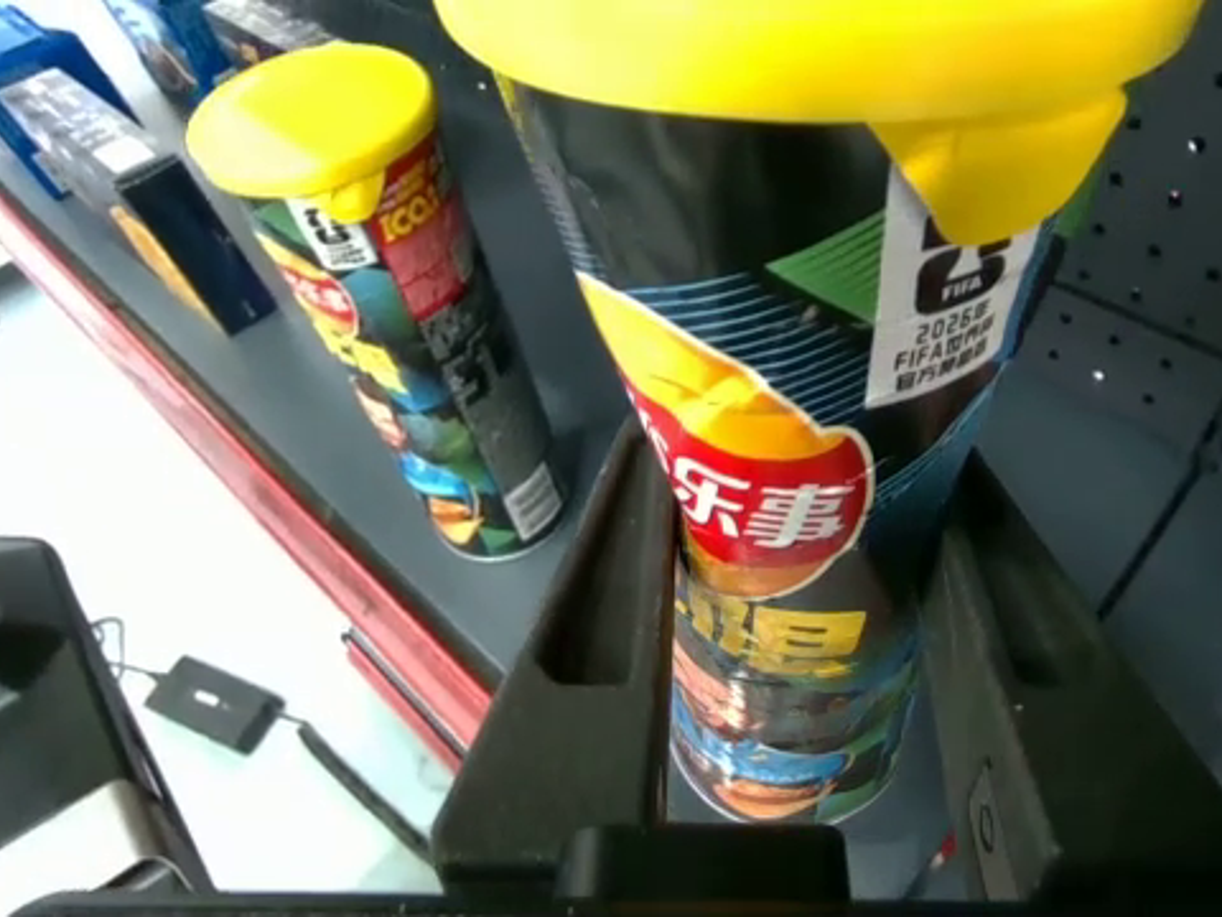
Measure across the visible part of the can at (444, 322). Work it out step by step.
Physical size ≈ 21.4 cm
Edges: (273, 59), (562, 503)
Size in the image = √((562 - 273)² + (503 - 59)²) = 530 px
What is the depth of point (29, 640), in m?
0.462
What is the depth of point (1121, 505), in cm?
38.7
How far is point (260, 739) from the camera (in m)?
1.354
